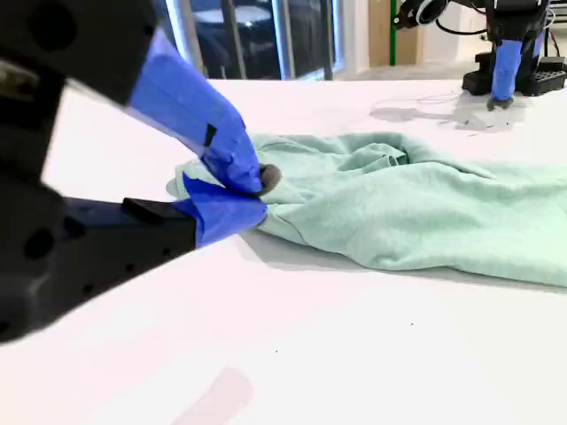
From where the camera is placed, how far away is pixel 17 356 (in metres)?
0.103

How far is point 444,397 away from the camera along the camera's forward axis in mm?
77

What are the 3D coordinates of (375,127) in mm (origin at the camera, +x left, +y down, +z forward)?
(-63, -64, 247)

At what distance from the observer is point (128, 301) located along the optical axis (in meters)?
0.118

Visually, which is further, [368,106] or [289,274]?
[368,106]

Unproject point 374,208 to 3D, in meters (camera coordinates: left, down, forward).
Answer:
(-0.030, -0.003, 0.120)

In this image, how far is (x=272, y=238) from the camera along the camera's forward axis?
0.140 metres

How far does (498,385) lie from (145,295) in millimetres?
106

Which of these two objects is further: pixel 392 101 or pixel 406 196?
pixel 392 101

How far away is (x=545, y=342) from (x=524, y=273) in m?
0.023

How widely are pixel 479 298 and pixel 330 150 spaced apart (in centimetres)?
11.5

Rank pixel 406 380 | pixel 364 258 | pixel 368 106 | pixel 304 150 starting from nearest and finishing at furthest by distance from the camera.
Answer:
pixel 406 380, pixel 364 258, pixel 304 150, pixel 368 106

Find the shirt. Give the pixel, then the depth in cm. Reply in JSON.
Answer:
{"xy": [425, 213], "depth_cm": 12.2}

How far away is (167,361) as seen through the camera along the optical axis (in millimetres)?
95

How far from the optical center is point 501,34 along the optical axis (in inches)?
7.91

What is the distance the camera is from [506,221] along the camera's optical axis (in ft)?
0.406

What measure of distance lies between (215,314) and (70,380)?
1.64 inches

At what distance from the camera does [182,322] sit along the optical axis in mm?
107
